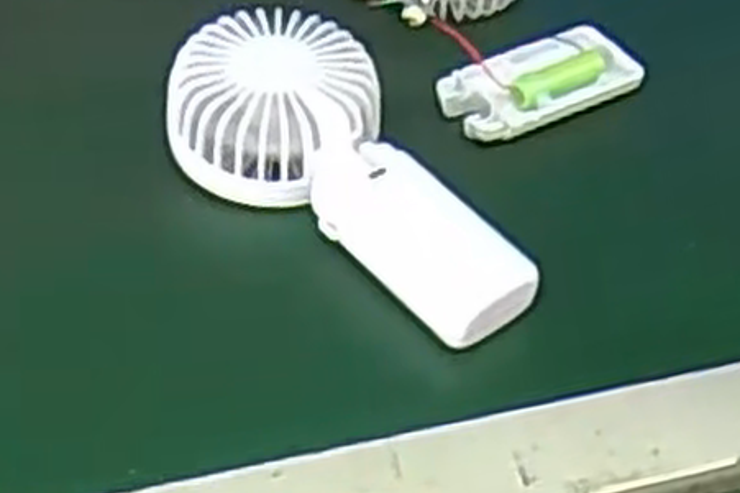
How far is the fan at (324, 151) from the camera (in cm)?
50.9
